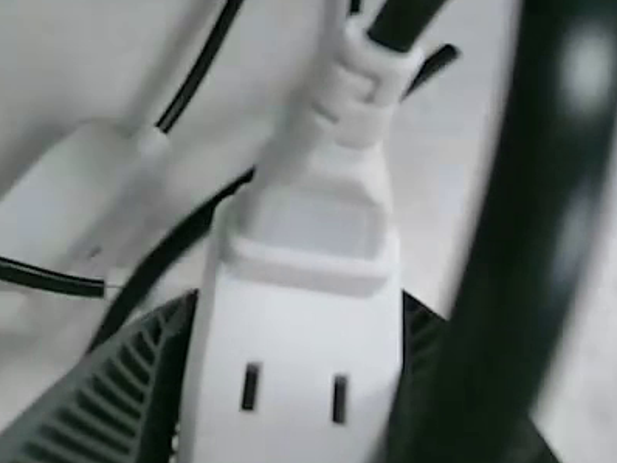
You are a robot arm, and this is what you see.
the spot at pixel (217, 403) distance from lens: 4 in
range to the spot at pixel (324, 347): 4 in
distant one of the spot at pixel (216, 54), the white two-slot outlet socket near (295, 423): the spot at pixel (216, 54)
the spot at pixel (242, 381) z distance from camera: 4 in
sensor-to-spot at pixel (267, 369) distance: 4 in
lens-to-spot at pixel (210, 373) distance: 4 in
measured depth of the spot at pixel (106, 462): 4 in
